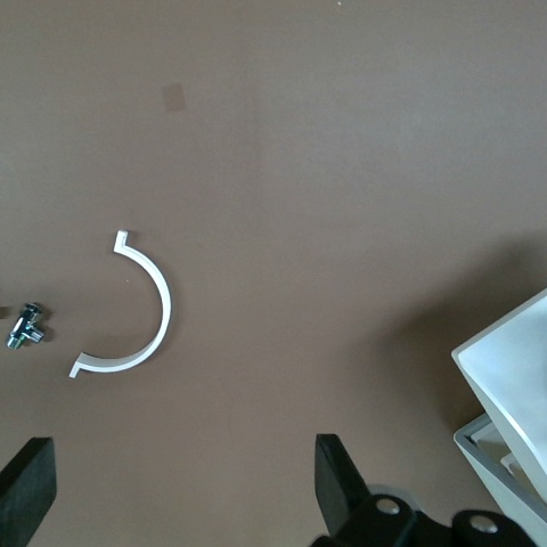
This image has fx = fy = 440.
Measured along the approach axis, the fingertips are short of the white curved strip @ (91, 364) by 15.4 inches.
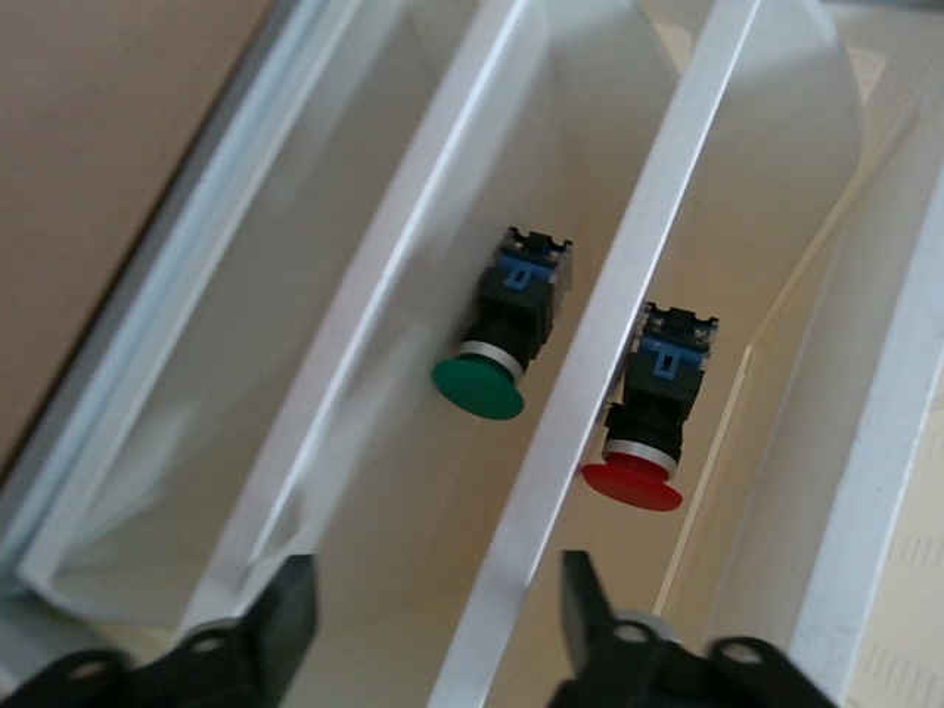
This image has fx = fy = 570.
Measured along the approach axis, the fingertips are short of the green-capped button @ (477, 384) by 2.3 inches.
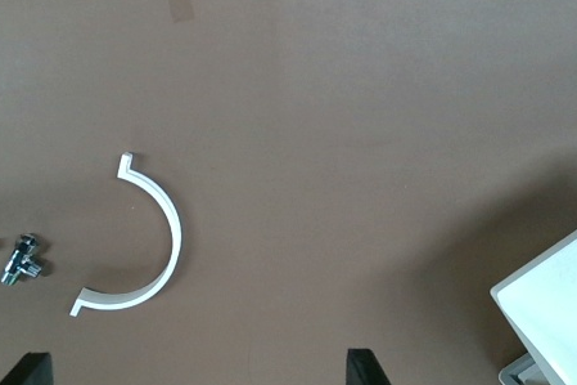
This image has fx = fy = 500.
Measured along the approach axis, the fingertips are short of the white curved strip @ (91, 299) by 15.7 inches.
